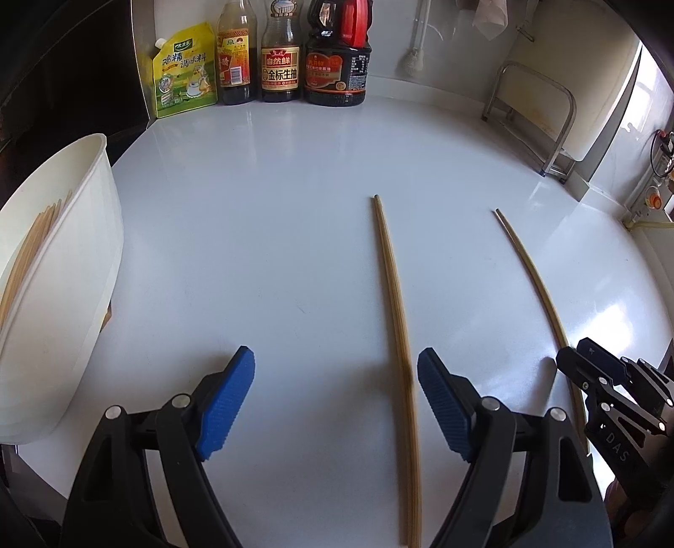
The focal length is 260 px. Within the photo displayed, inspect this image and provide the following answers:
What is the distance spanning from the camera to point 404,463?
10.1 centimetres

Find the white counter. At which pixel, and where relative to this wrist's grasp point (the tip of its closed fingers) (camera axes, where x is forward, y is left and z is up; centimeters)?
(261, 236), offset (4.1, 5.1, 6.7)

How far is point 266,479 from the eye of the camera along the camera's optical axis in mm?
92

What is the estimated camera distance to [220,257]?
0.522 ft

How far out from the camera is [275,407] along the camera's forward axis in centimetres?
11.3

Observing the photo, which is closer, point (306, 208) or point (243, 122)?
point (306, 208)

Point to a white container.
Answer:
(71, 269)

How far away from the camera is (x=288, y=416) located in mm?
112

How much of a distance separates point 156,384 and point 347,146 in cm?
27.4

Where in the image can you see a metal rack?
[570, 114]

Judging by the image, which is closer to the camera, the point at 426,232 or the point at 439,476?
the point at 439,476

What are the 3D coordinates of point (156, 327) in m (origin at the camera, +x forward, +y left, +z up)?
(0.127, 0.109, -0.027)

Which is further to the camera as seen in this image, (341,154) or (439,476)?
(341,154)

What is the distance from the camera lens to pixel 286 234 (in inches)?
6.83

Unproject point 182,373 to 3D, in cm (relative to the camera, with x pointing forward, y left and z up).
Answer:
(11.6, 8.4, -4.9)

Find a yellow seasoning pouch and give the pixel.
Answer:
[183, 69]

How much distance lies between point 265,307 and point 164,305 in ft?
0.225

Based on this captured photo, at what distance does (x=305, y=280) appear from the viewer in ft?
0.508

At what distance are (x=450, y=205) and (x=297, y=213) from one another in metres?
0.135

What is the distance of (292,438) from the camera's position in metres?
0.106

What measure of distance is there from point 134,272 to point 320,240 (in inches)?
5.56
